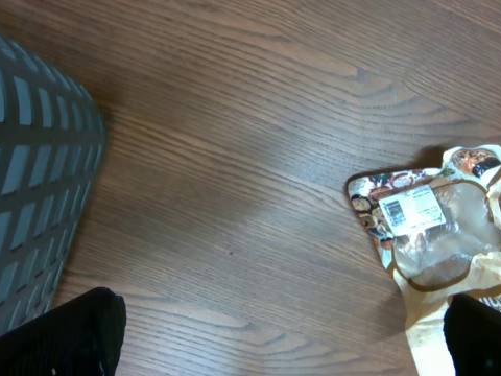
Prompt: Is the grey basket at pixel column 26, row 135 leftwards compared to the claw? Answer yes or no.
Response: Yes.

Prompt: From the tips of the fingers, how far forward along the approach axis is the grey basket?
Response: About 0.087 metres along the axis.

Prompt: In the wrist camera image, does the gripper need to move up or down to point straight at the grey basket?
Response: Up from the camera's view.

